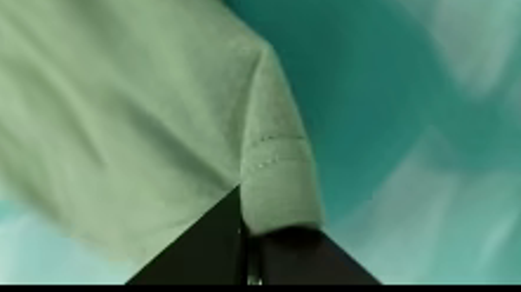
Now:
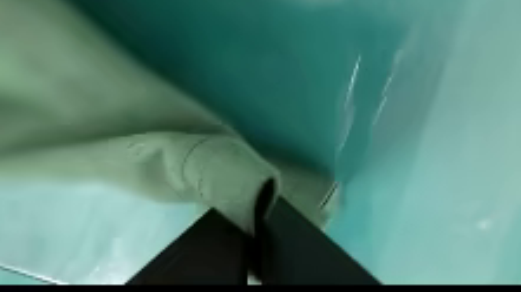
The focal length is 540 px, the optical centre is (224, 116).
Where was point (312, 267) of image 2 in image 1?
on the gripper
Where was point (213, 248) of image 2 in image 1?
on the gripper
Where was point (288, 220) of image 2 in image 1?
on the gripper
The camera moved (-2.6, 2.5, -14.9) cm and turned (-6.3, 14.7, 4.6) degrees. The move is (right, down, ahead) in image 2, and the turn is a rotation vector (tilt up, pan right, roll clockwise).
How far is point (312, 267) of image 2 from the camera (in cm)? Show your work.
In image 1: it moves with the camera, so can't triangulate
Estimated depth ≈ 11.0 cm
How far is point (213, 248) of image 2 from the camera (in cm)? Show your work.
In image 1: it moves with the camera, so can't triangulate
Estimated depth ≈ 12.0 cm
